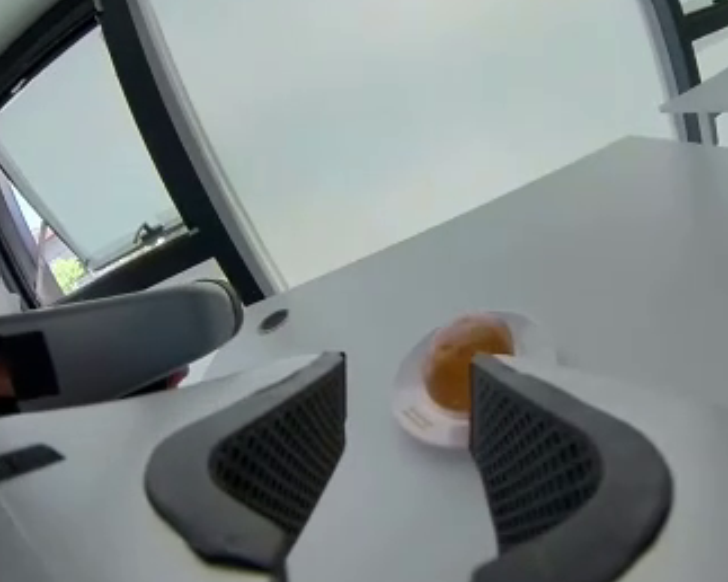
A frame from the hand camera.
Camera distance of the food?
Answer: Estimated at 28.7 cm.
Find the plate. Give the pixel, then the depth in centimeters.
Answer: column 418, row 413, 30.7 cm
